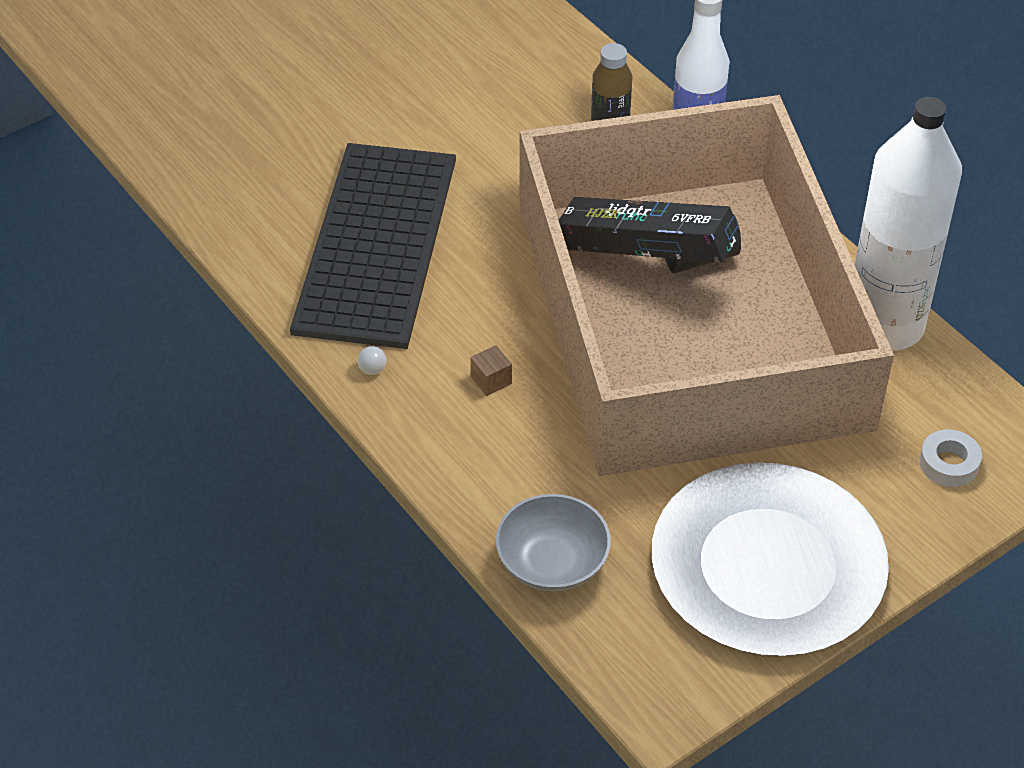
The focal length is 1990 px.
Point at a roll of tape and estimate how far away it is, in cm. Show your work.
Position in the image: (947, 470)
Edges: (921, 450), (979, 465)
Size in the image = sqrt((979 - 921)**2 + (465 - 450)**2) = 60 px
Real size ~ 6.0 cm
Depth = focal length * real size / size in the image = 1990 * 6.0 / 60 = 199.0 cm
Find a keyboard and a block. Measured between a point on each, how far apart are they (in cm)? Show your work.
Keyboard: at (374, 246), depth ~ 223.7 cm
Block: at (491, 370), depth ~ 209.7 cm
Gap across the image ~ 19.3 cm
Depth gap = 223.7 - 209.7 = 14.0 cm
Distance = sqrt(gap across the image**2 + depth gap**2) = sqrt(19.3**2 + 14.0**2) = 23.8 cm
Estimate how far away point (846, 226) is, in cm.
321.9
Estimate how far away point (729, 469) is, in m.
2.03
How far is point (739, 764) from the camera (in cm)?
258.0
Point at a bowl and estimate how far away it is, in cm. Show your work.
Position in the image: (553, 542)
Edges: (496, 542), (610, 542)
Size in the image = 610 - 496 = 114 px
Real size ~ 11.2 cm
Depth = focal length * real size / size in the image = 1990 * 11.2 / 114 = 195.5 cm
